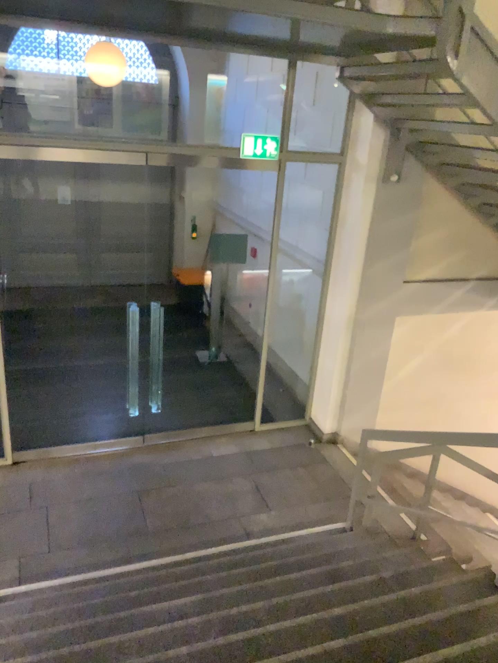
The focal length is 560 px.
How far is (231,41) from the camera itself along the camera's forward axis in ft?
13.2

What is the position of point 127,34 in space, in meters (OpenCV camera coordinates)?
(-0.83, -2.01, 3.83)

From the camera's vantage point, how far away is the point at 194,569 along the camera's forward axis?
369 centimetres

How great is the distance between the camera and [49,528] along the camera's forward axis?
4477 mm

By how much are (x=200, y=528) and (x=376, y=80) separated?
3.80 meters

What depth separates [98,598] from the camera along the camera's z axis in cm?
333

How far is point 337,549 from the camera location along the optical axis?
12.6 feet

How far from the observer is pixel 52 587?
3607 millimetres

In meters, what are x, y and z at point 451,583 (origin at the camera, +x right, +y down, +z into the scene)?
(1.12, 1.43, 3.06)

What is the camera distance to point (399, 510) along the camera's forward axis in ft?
15.5

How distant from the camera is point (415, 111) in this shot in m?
4.41

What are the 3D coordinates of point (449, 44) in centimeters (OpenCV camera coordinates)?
(116, -162, 321)

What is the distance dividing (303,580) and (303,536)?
99cm

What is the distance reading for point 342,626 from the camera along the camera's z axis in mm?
2625

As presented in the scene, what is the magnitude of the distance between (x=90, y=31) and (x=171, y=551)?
12.3 ft
